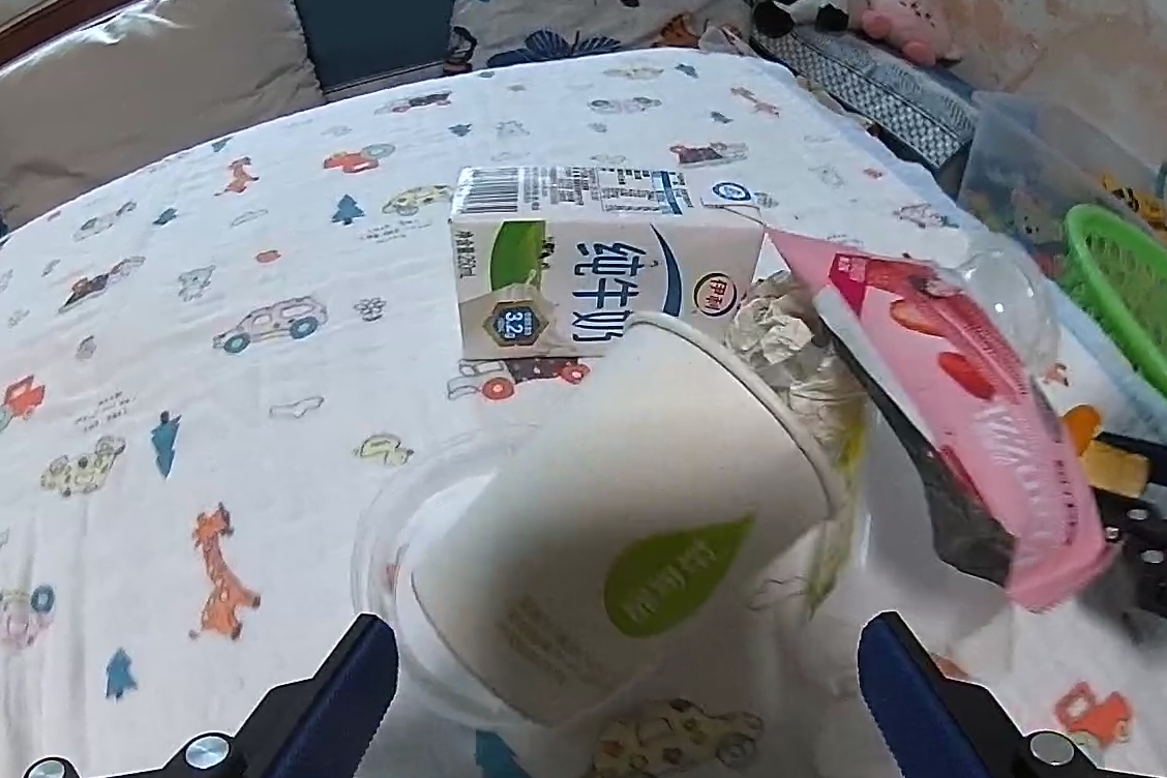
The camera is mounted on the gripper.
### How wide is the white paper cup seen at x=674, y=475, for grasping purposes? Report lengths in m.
0.055 meters.

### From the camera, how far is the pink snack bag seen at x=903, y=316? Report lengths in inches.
5.9 inches.

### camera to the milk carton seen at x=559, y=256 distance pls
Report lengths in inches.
8.1 inches.

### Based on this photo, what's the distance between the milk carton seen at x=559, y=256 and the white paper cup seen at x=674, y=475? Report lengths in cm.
11.1 centimeters.

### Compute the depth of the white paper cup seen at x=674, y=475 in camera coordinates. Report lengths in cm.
12.4 centimeters.

